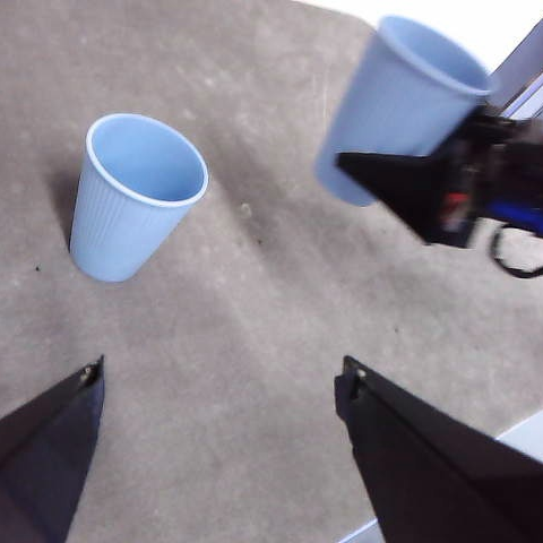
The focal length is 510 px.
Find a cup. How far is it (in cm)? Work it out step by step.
Location: (144, 175)
Endpoints: (128, 277), (153, 119)
Size in the image = sqrt((153 - 128)**2 + (277 - 119)**2) = 160 px
True size ~ 11.8 cm
Depth = focal length * true size / size in the image = 510 * 11.8 / 160 = 37.6 cm
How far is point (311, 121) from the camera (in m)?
0.699
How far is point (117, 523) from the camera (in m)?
0.299
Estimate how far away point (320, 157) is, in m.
0.423
